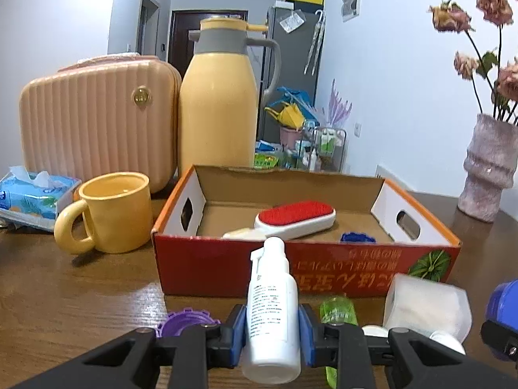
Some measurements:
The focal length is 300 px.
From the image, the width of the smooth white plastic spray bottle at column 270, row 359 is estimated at 2.4 cm.
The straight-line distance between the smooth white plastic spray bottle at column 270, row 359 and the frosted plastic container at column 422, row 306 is 19.1 cm.
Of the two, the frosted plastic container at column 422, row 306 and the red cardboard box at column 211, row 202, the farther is the red cardboard box.
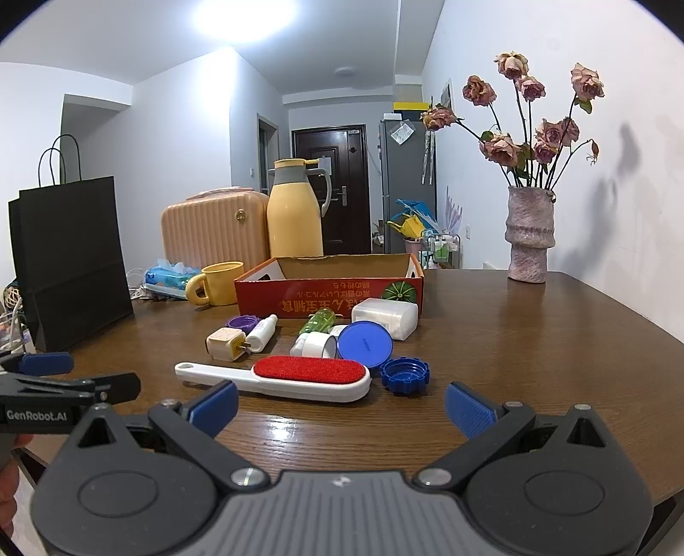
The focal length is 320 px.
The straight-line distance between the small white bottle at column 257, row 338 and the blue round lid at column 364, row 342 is 15.0 cm.
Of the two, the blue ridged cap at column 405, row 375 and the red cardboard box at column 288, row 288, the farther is the red cardboard box.
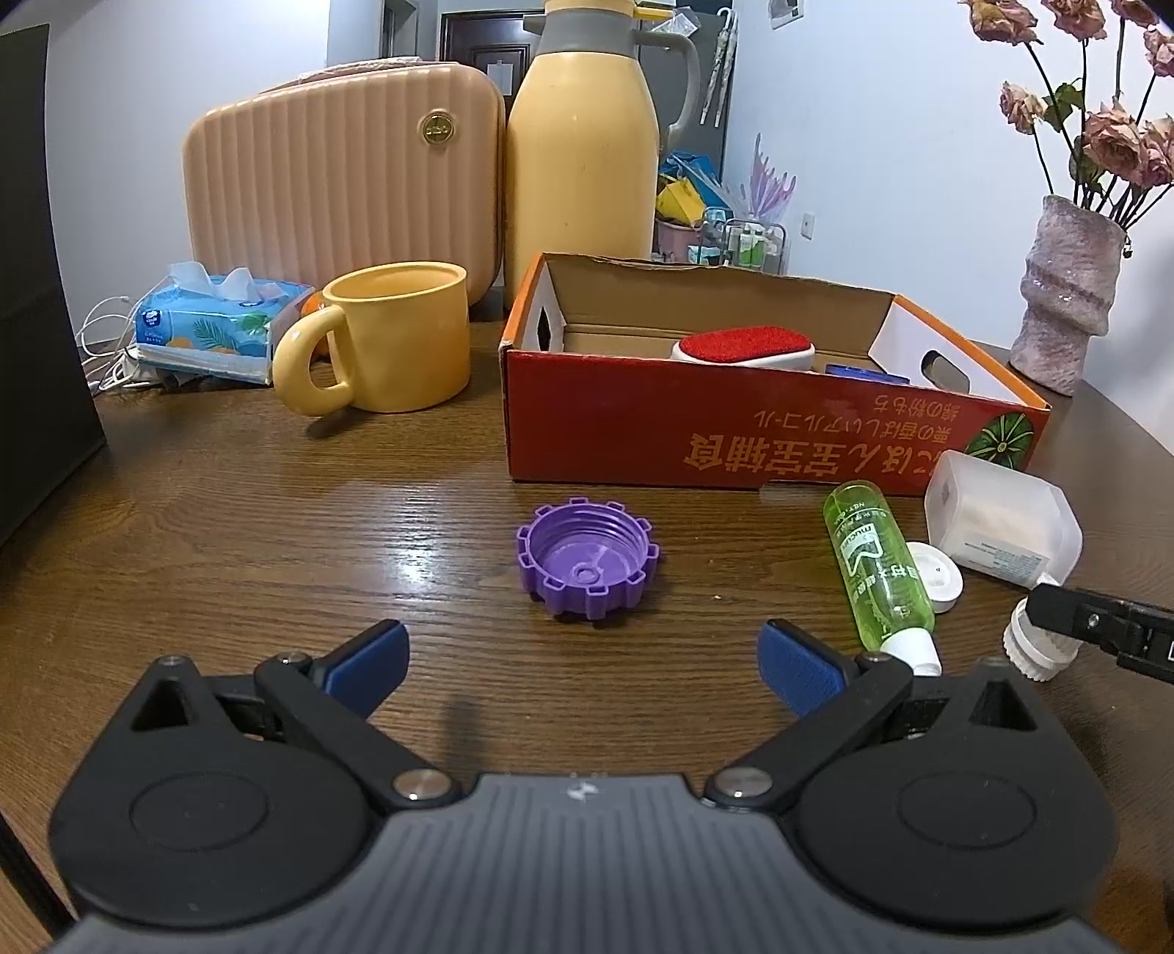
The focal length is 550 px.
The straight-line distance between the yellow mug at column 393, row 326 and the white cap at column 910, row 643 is 30.2 cm.
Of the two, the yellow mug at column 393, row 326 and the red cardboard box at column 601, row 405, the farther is the yellow mug.
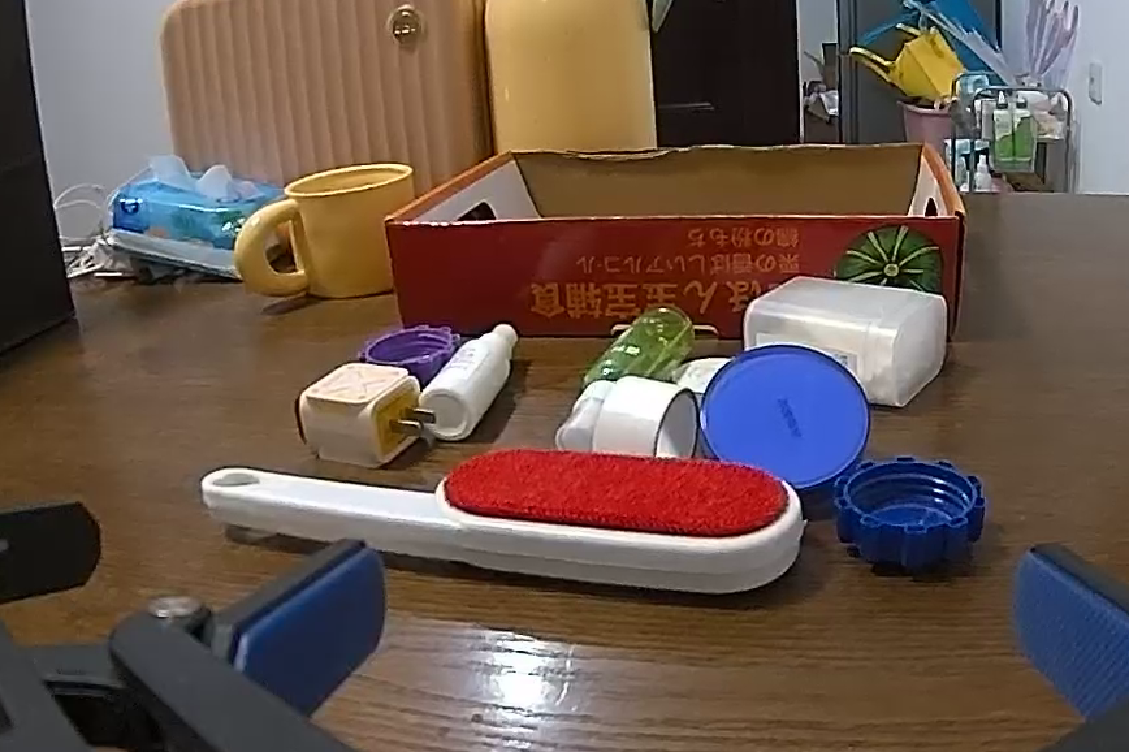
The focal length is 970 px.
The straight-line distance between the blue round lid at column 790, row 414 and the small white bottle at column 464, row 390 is 15.2 cm.
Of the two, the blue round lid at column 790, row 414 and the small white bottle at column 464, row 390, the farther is the small white bottle.
